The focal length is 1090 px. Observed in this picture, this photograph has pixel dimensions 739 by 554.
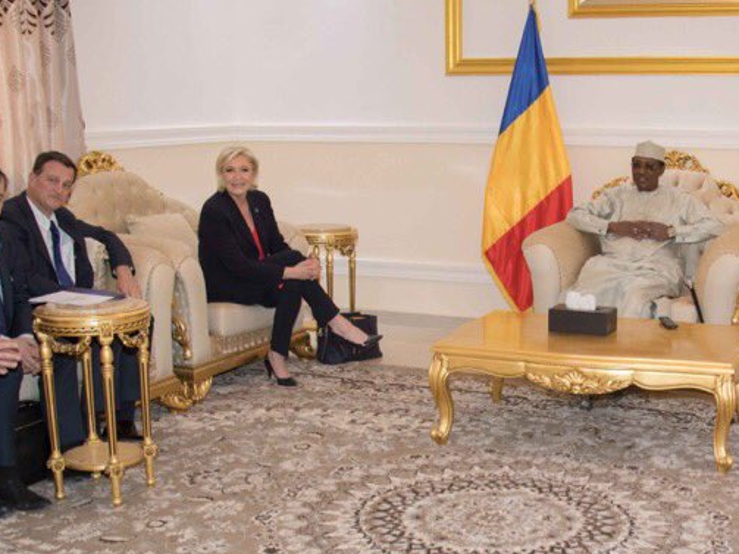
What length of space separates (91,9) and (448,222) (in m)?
2.50

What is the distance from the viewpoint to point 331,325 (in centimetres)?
609

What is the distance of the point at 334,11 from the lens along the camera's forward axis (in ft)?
24.1

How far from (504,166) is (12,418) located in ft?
11.1

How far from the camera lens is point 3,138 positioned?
5.90 meters

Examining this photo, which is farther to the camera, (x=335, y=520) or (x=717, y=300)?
(x=717, y=300)

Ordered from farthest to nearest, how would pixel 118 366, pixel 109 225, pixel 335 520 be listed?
pixel 109 225
pixel 118 366
pixel 335 520

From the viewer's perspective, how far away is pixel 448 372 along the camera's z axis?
15.3 ft

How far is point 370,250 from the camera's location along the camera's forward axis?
24.6 feet

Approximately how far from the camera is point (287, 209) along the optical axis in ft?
25.3

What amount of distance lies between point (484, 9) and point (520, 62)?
0.53m

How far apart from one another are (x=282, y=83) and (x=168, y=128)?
0.87 metres

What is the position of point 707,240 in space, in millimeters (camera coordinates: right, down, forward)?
(1804, -198, 5668)

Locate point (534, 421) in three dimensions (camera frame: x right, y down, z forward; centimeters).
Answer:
(78, 68, 506)

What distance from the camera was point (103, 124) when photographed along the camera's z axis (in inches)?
269

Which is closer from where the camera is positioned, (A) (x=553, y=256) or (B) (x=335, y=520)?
(B) (x=335, y=520)

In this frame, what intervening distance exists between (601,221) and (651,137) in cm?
99

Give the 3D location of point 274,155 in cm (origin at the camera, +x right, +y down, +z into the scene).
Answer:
(-64, -83, 767)

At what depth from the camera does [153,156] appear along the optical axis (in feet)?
23.4

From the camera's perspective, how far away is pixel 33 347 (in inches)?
166

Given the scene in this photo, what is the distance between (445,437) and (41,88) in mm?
3013

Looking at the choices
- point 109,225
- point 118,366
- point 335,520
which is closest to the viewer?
point 335,520

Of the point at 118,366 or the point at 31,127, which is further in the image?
the point at 31,127
